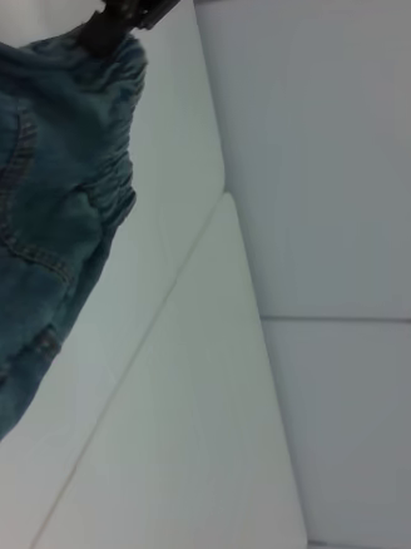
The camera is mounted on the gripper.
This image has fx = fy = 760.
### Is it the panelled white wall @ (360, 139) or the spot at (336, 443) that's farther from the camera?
the spot at (336, 443)

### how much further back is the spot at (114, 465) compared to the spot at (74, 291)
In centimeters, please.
12.8 cm

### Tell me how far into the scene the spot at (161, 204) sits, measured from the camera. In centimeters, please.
66.3 cm

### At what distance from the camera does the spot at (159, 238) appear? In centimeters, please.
65.9 cm

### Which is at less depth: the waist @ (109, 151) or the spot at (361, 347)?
the waist @ (109, 151)

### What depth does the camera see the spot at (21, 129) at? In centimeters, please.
40.0 cm

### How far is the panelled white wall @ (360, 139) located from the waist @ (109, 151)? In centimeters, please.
39.5 cm

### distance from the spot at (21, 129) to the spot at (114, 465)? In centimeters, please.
28.2 cm

